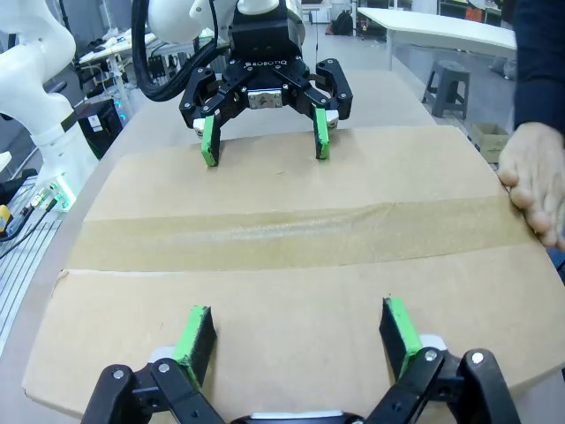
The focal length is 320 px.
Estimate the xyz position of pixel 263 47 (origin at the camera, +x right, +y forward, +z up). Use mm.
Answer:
(-18, 260, 155)

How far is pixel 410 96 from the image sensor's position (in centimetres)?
57.4

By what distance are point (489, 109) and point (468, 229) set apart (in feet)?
9.169

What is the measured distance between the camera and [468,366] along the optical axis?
0.090m

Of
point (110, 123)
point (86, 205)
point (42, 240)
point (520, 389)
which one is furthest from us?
point (110, 123)

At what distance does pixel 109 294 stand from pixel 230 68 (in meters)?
0.220

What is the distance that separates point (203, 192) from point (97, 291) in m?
0.108

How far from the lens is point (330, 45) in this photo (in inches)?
148.40

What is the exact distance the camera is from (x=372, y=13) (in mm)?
1381

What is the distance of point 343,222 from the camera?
20.4 cm

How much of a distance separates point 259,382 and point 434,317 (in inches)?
3.74

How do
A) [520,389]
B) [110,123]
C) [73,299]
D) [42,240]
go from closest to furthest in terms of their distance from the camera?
[520,389] → [73,299] → [42,240] → [110,123]

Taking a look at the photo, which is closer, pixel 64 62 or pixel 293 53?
pixel 293 53

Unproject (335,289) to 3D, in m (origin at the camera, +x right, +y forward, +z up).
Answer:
(0.029, 0.169, -0.038)

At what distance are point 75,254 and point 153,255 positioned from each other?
0.069 meters

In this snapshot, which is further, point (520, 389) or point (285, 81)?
point (285, 81)

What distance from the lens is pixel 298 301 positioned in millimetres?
166

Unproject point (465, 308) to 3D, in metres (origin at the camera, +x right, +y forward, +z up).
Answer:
(0.100, 0.150, -0.049)

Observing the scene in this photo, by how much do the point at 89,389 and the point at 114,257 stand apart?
9.4cm

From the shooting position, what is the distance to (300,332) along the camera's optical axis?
153 mm

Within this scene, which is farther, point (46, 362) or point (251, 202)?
point (251, 202)

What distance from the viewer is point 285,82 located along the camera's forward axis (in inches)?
10.63

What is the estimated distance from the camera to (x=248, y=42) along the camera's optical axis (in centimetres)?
25.5
